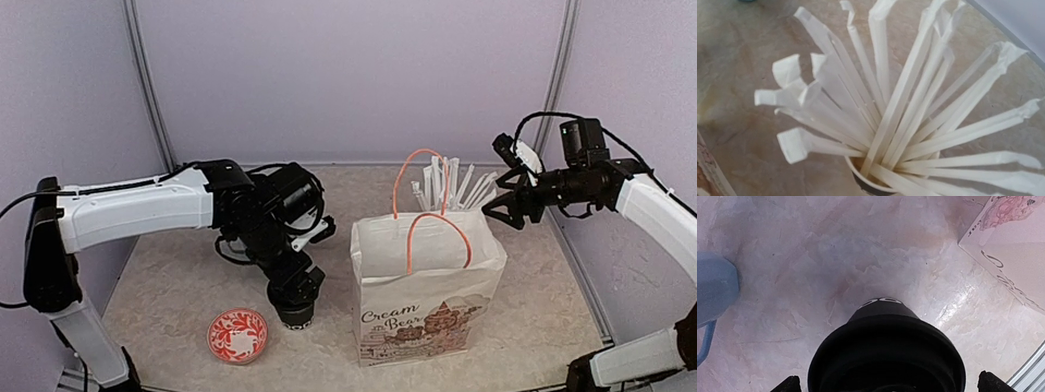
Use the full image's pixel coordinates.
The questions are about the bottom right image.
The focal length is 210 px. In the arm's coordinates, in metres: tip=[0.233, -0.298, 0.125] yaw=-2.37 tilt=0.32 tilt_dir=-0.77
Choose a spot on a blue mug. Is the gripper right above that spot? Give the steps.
Blue mug: pixel (715, 288)
Where the gripper would land: (889, 388)
Error right in the image ≈ -0.167 m
Error up in the image ≈ 0.042 m
Image right, in the arm's axes = (cos(yaw), sin(yaw)) = (cos(-2.37), sin(-2.37)) = (-0.717, -0.697)
Image up, in the arm's axes = (-sin(yaw), cos(yaw)) = (0.697, -0.717)
Move = error right × image right + error up × image up = -0.167 × (-0.717, -0.697) + 0.042 × (0.697, -0.717) = (0.149, 0.086) m
New position = tip + move = (0.233, -0.298) + (0.149, 0.086) = (0.382, -0.212) m
Distance to move = √(0.149² + 0.086²) = 0.172 m
Lined up (within 0.02 m)? 0.172 ≥ 0.02, so no
